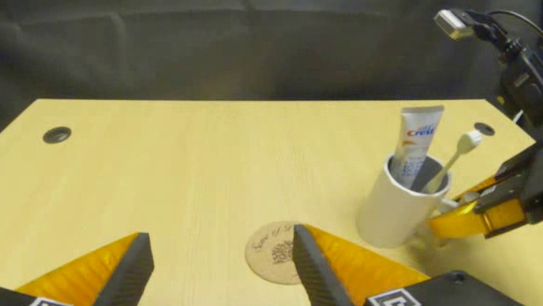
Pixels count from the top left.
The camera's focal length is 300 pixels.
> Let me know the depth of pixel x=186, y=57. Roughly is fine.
It's 60 centimeters away.
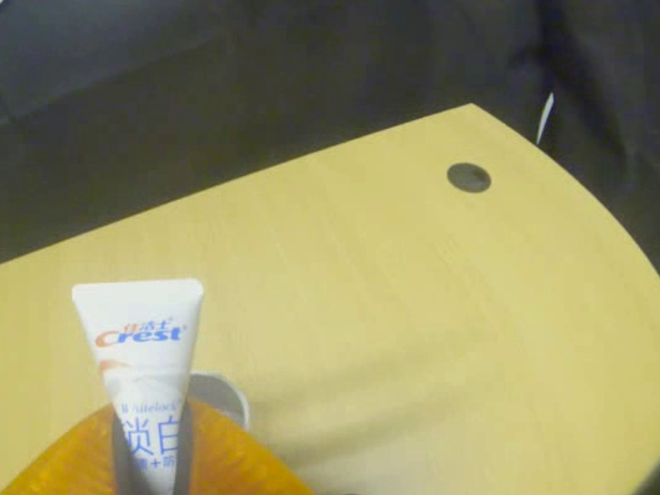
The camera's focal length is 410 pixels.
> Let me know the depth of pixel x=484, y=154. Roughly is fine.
It's 54 centimeters away.
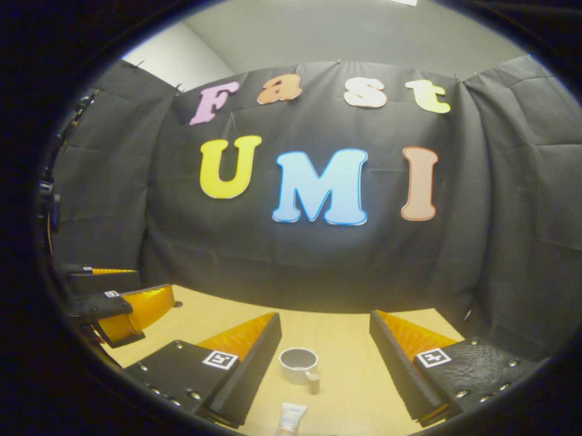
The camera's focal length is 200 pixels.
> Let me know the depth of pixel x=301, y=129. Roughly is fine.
It's 75 centimeters away.
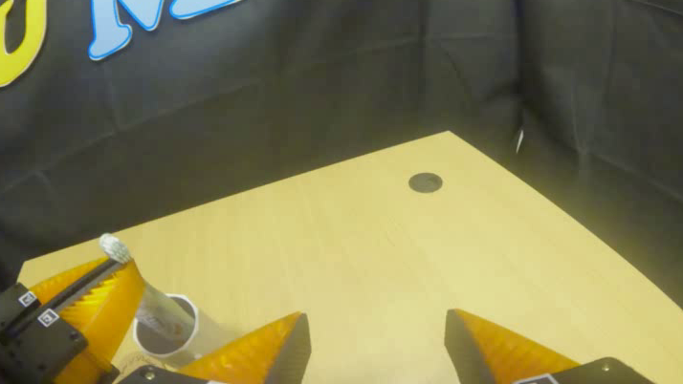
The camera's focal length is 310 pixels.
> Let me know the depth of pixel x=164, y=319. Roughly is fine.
It's 22 centimeters away.
